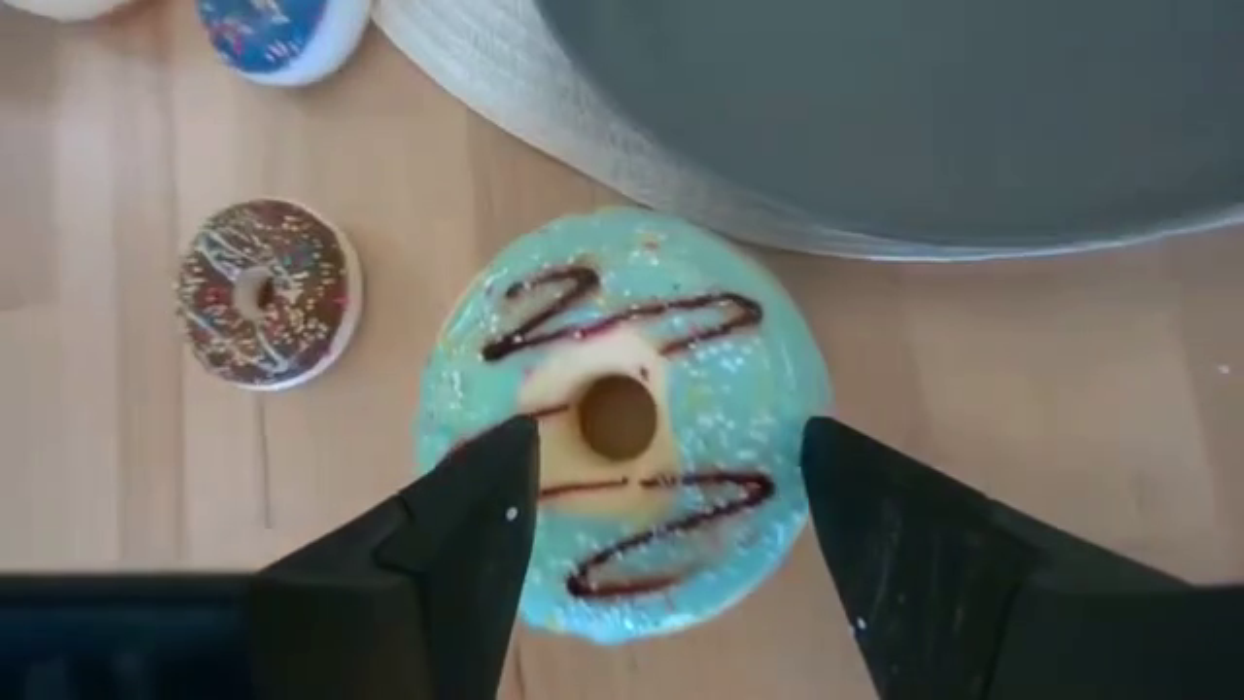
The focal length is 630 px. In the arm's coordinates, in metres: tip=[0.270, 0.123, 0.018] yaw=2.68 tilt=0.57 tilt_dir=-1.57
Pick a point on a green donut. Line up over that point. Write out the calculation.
Green donut: pixel (621, 413)
Going straight down, the gripper lands at: (680, 455)
Error right in the picture ≈ -0.012 m
Error up in the picture ≈ 0.008 m
Picture right, in the arm's axes = (cos(yaw), sin(yaw)) = (cos(2.68), sin(2.68)) = (-0.895, 0.445)
Picture up, in the arm's axes = (-sin(yaw), cos(yaw)) = (-0.445, -0.895)
Move = error right · picture right + error up · picture up = -0.012 · (-0.895, 0.445) + 0.008 · (-0.445, -0.895) = (0.007, -0.013) m
Goal = tip + move = (0.270, 0.123) + (0.007, -0.013) = (0.277, 0.110) m
Length of the move = √(0.007² + (-0.013)²) = 0.015 m
Lined up before moving (within 0.02 m)? 0.015 < 0.02, so yes
